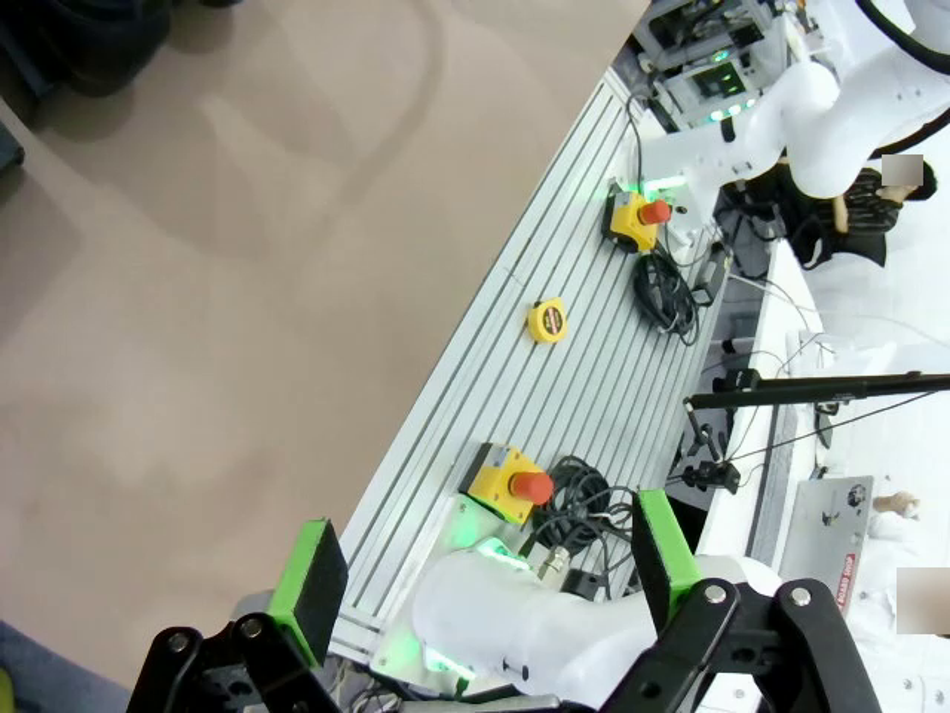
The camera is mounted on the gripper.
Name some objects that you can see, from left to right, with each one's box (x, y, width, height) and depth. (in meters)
1. yellow tape measure: [527, 299, 40, 44]; 0.746 m
2. black cable bundle: [528, 456, 104, 101]; 0.759 m
3. black cable bundle: [632, 244, 67, 102]; 0.916 m
4. black clamp: [681, 460, 60, 35]; 0.905 m
5. black clamp: [683, 398, 38, 64]; 0.833 m
6. black metal pole: [687, 371, 263, 39]; 0.616 m
7. black clamp: [712, 368, 49, 26]; 0.980 m
8. silver laptop: [779, 477, 94, 136]; 1.019 m

